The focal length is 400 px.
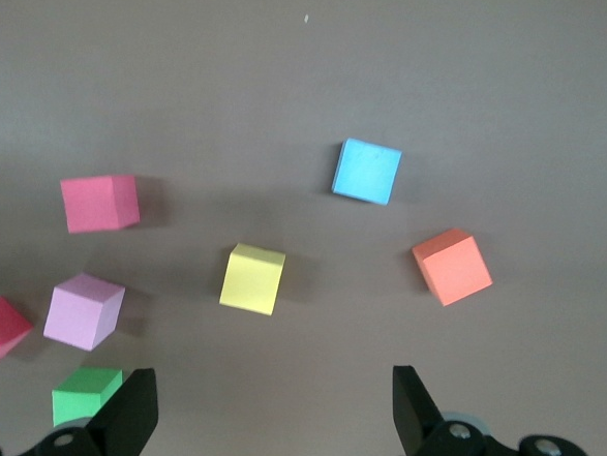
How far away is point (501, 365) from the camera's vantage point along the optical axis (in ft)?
1.752

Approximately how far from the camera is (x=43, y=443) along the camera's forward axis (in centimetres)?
10.2

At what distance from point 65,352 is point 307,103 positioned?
0.462 metres

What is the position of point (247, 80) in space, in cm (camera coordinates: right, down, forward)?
(-6.7, -17.7, 47.8)

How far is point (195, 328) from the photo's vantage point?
53.0cm

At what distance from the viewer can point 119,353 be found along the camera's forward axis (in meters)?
0.537

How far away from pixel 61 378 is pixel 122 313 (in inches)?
5.24

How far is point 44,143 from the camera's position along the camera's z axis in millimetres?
492

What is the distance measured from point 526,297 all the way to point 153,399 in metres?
0.508

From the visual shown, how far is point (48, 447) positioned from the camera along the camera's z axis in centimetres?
10.0

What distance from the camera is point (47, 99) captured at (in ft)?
1.588

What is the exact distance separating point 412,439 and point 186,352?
0.464 meters

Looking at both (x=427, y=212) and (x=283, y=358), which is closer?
(x=427, y=212)

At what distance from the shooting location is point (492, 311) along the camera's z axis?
20.55 inches

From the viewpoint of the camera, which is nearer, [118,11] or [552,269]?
[118,11]

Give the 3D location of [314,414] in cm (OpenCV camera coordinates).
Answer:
(1.6, 25.7, 54.9)

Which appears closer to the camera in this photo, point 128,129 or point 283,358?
point 128,129
